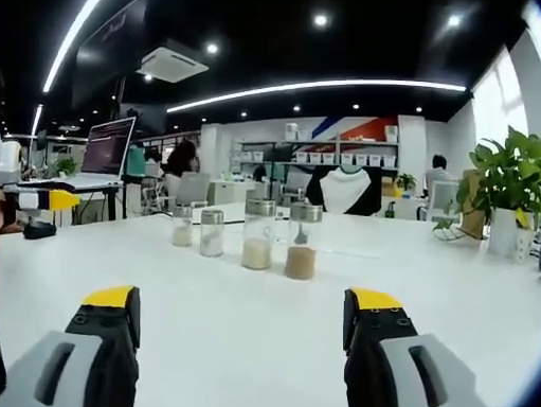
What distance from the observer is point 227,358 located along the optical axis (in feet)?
0.552

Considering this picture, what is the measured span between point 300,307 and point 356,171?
3.483 ft

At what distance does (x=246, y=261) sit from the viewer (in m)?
0.392

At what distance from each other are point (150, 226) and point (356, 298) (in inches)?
25.23

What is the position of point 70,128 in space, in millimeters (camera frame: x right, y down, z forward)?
(-5028, -1862, 3743)

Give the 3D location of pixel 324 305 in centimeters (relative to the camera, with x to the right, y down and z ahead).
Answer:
(7.6, 13.8, 27.6)

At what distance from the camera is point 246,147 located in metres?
5.782

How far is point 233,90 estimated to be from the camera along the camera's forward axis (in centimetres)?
444.1

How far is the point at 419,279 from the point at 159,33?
3.505m

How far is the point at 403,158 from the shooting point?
4173 millimetres

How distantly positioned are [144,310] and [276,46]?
3532mm

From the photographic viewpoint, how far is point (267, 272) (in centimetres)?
37.8

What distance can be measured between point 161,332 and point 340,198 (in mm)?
1119

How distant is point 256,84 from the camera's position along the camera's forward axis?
13.569ft

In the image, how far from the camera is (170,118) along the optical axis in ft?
17.838

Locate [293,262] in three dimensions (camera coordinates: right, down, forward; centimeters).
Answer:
(4.0, 9.7, 36.0)

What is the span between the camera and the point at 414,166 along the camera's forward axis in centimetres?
407.6

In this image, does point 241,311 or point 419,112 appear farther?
point 419,112

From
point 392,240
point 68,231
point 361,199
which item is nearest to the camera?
point 68,231

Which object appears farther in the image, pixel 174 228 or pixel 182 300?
pixel 174 228

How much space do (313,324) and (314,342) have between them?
34 mm

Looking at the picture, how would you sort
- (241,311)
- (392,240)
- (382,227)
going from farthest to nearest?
(382,227) → (392,240) → (241,311)

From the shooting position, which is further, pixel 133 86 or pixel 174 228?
pixel 133 86
